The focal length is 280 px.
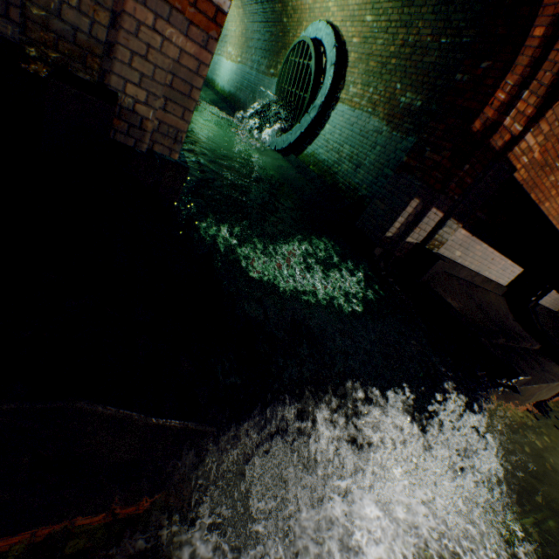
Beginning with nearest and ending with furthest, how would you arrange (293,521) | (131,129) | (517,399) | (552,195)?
(131,129) → (517,399) → (293,521) → (552,195)

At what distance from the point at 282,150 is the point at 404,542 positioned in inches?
416

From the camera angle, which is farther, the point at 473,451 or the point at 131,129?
the point at 473,451

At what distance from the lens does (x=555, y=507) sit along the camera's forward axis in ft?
19.7

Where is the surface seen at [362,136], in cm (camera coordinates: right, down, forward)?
(184, -315, 616)

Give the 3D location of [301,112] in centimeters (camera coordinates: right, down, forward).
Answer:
(64, -481, 803)

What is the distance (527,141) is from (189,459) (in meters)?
5.30

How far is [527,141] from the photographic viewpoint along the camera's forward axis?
12.5 ft

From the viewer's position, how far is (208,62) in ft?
7.56

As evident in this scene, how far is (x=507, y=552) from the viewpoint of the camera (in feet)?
21.2

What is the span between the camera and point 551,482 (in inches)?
440

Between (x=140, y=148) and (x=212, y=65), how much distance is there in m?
20.8

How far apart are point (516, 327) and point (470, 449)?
491 centimetres

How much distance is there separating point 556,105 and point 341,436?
4.84 meters

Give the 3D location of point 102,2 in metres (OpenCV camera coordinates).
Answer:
(-1.10, -1.73, 1.74)

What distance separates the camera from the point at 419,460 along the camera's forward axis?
580 cm

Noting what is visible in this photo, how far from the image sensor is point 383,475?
3033 millimetres

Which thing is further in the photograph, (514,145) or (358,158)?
(358,158)

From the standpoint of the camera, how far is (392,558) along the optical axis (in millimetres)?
6004

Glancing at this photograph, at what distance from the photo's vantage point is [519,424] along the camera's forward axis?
9.44 meters

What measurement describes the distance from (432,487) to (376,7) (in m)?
11.8

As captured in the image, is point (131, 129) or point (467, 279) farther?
point (467, 279)

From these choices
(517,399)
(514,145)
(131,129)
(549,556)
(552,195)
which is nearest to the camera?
(131,129)
